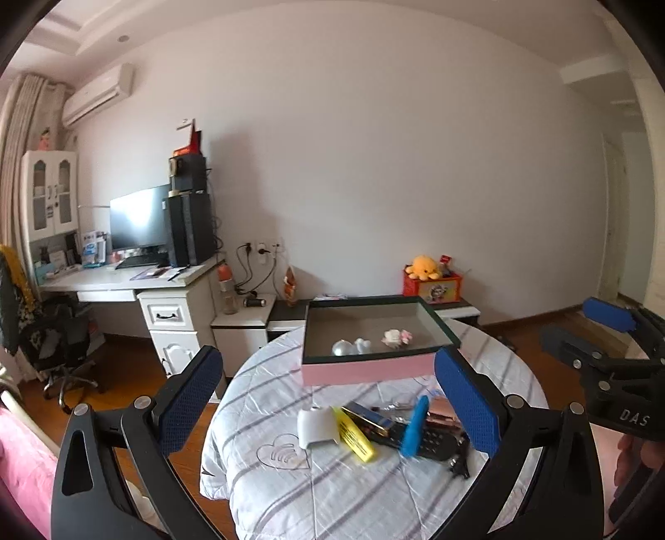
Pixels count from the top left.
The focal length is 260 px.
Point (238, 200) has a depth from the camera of 1.42 m.
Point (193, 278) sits 1.05 m from the camera.
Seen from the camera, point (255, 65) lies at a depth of 1.20 m.
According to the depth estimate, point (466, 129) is 1.34 m from the camera.
